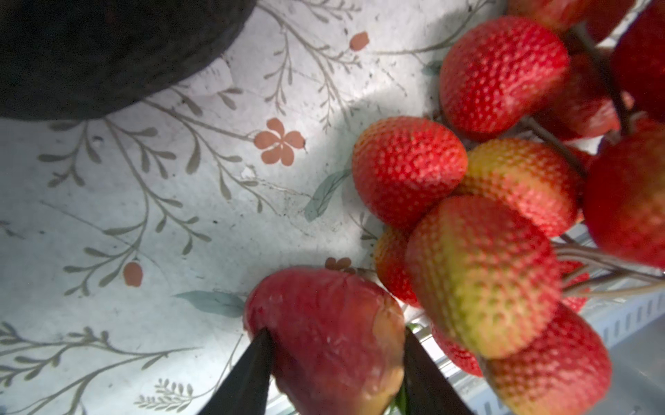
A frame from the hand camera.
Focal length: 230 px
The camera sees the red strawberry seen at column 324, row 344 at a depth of 7.9 cm.
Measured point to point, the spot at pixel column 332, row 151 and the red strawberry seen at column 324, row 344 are 6.9 cm apart.
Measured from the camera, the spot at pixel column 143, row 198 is 8.9 cm away.
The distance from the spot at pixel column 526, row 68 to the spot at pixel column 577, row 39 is 3.0 cm.
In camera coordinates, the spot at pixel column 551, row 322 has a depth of 7.1 cm.
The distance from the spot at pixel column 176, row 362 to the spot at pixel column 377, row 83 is 15.0 cm.
